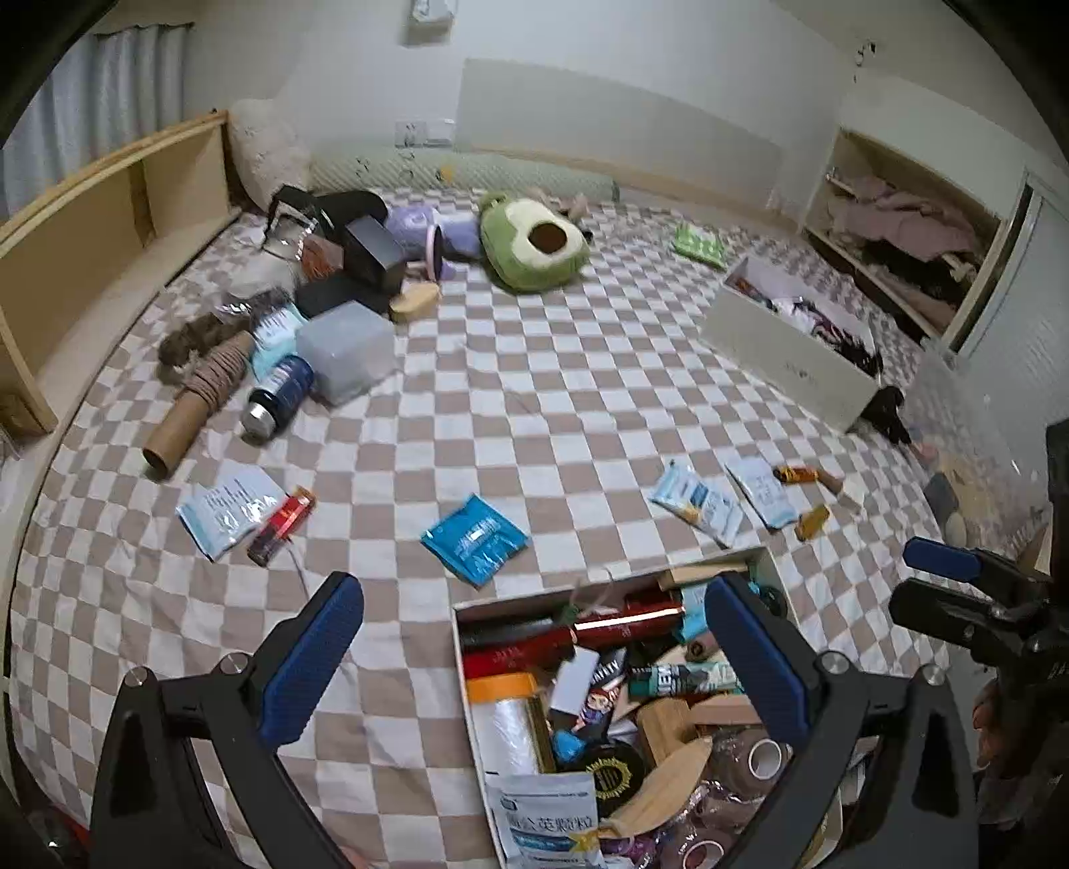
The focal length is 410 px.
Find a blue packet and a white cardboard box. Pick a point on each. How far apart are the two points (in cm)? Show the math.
Blue packet: pixel (473, 541), depth ~ 32.8 cm
White cardboard box: pixel (740, 327), depth ~ 56.2 cm
Gap in the image plane ~ 46.6 cm
Depth gap = 56.2 - 32.8 = 23.4 cm
Total distance = sqrt(gap in the image plane**2 + depth gap**2) = sqrt(46.6**2 + 23.4**2) = 52.1 cm
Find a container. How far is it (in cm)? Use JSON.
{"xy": [347, 345], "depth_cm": 39.4}
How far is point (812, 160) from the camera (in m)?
1.008
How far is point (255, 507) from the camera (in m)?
0.309
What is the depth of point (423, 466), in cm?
38.7
